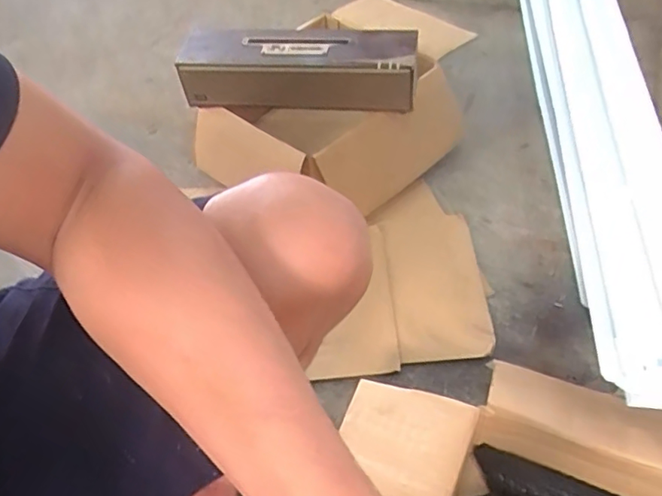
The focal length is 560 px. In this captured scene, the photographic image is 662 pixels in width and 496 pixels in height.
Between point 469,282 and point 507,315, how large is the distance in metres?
0.073

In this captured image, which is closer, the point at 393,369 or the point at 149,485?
the point at 149,485

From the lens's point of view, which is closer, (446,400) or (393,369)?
(446,400)

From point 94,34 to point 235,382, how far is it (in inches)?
66.24

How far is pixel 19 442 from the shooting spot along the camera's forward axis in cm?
39.1

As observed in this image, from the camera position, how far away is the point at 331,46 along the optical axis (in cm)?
90.1

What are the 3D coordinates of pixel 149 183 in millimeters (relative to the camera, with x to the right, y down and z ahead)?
(-105, -37, 323)

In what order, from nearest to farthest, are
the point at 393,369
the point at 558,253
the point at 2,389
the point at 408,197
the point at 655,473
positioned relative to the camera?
the point at 2,389 < the point at 655,473 < the point at 393,369 < the point at 558,253 < the point at 408,197

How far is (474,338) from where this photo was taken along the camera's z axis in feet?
2.542

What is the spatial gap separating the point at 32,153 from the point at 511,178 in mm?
848

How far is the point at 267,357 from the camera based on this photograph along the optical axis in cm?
26.5

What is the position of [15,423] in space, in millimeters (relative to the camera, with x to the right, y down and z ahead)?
(-221, 123, 392)

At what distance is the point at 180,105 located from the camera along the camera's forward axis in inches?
52.53

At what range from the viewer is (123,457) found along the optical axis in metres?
0.406

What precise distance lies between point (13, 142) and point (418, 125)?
75.9cm

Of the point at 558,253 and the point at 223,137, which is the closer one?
the point at 558,253

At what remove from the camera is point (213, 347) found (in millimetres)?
264

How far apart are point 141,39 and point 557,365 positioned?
1.380 meters

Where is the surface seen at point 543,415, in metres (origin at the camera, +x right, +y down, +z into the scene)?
(0.220, 0.174, 0.580)

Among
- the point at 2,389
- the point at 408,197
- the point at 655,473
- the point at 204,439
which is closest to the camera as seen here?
the point at 204,439

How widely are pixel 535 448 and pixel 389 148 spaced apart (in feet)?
1.744

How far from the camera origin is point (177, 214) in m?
0.312

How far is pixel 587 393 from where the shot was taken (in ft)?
2.159
